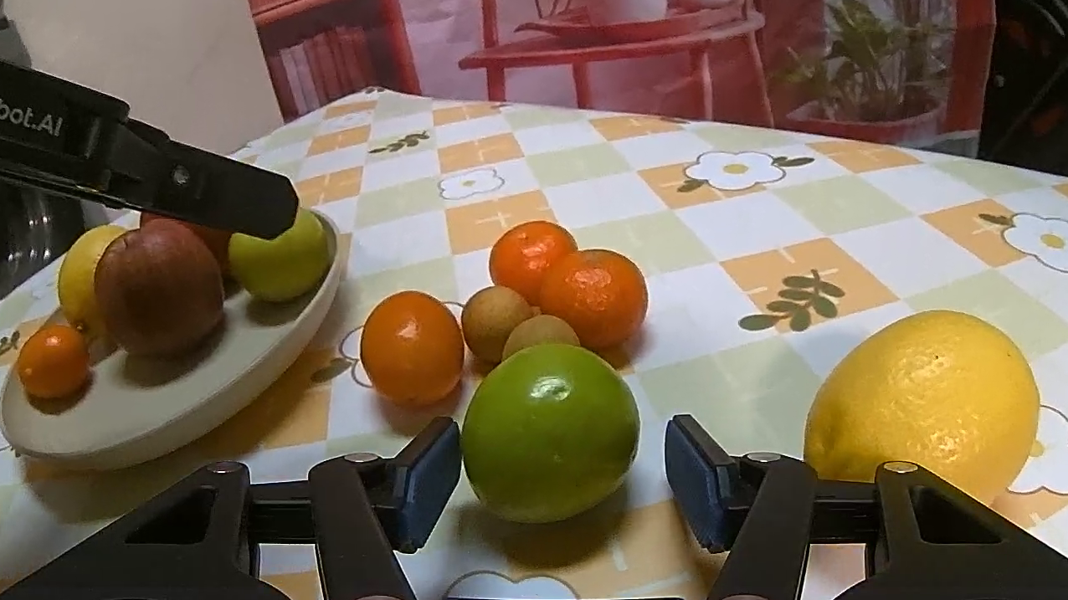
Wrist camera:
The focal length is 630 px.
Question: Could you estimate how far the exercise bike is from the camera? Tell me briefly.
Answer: Approximately 34.7in.

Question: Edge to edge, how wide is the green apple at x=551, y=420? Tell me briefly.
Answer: About 1.6in, judging by the image.

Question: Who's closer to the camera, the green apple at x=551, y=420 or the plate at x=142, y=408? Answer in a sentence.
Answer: That would be the green apple.

